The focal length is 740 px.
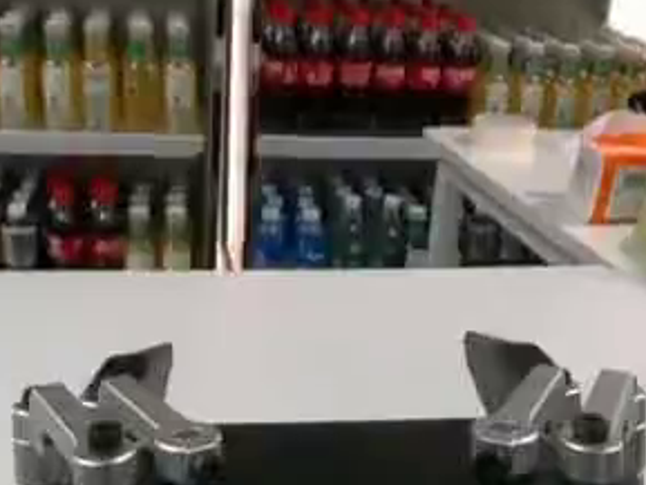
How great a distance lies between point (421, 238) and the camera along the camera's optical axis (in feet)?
4.954

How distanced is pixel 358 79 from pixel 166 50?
36.0cm

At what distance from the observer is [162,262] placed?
1.431 metres

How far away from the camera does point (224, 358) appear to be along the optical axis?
52.3 cm

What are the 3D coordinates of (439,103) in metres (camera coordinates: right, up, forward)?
(0.227, 0.272, 1.445)

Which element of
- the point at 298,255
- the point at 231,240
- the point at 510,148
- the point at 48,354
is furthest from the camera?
the point at 298,255

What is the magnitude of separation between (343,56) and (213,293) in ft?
2.842

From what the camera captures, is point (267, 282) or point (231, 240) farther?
point (231, 240)

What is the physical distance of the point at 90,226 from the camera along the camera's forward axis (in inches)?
54.04

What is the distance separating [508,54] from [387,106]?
10.09 inches

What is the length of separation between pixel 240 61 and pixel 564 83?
68.2 centimetres

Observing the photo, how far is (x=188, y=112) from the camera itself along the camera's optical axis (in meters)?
1.340

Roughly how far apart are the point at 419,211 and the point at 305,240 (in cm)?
24.2

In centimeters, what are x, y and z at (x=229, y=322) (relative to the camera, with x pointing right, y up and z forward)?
(-7.2, -6.1, 57.1)

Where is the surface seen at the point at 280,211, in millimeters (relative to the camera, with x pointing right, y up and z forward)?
(-86, 64, 1481)

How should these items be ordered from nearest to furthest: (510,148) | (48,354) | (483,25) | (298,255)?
(48,354) < (510,148) < (298,255) < (483,25)

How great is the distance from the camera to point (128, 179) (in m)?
1.513

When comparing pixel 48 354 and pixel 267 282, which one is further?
pixel 267 282

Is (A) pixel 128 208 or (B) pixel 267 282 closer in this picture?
(B) pixel 267 282

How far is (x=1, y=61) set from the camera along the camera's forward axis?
49.36 inches

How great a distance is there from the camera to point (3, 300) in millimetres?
570

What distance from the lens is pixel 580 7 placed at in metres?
1.781

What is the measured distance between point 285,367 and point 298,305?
9.7 centimetres
